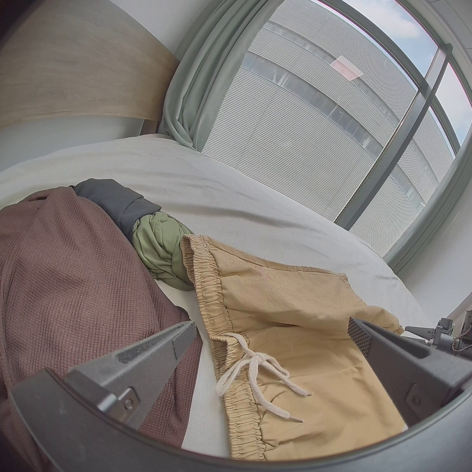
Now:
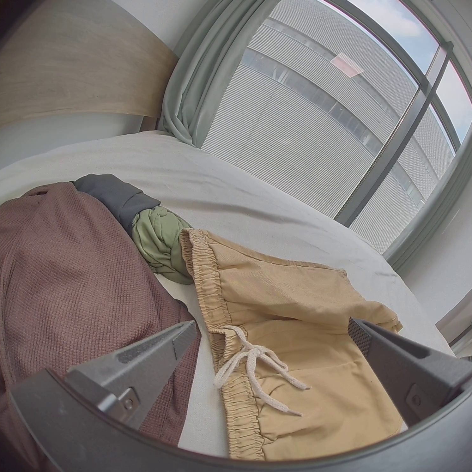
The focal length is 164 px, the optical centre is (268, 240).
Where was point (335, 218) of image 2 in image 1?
[336, 222]
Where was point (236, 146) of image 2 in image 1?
[236, 149]
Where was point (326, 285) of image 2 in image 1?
[327, 290]
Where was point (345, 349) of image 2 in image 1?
[346, 355]
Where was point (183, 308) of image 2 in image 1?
[184, 315]
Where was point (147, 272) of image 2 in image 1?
[147, 279]
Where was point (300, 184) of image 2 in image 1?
[300, 187]
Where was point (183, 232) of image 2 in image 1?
[183, 239]
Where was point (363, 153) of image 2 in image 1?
[363, 156]
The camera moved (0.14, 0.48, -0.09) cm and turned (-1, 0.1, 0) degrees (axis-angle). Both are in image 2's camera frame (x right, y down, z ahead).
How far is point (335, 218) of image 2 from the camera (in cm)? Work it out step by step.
Same point in image 1: (336, 222)
Lens distortion: small
Without the rotation = (336, 222) rotated by (1, -0.1, 0) degrees = (336, 219)
Disparity in x = 336 − 335 = 1 px, too small to triangulate
Estimated depth ≈ 146.2 cm
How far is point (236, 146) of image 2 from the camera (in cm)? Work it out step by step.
Same point in image 1: (236, 149)
Lens distortion: too large to triangulate
Estimated depth ≈ 104.4 cm
